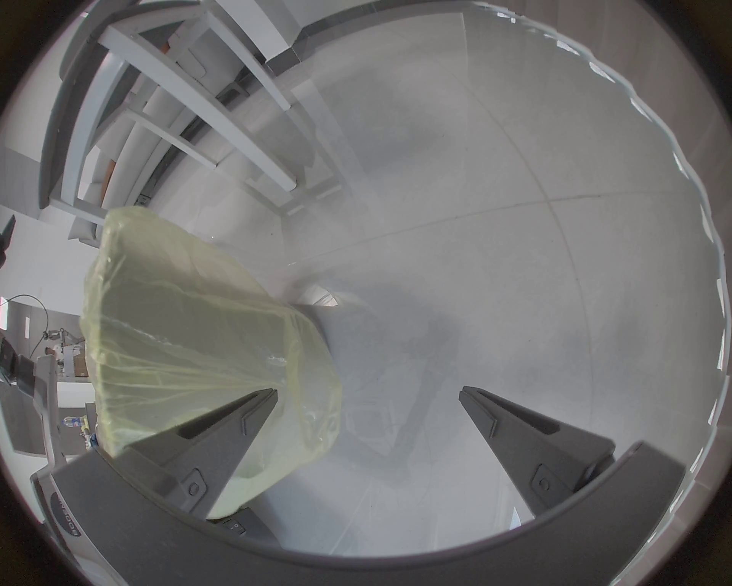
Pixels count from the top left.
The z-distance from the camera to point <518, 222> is 215mm.
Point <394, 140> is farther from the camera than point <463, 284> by 68mm.
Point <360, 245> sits 285mm from the camera.
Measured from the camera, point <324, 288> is 294mm away.
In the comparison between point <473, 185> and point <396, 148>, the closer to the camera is point <473, 185>.
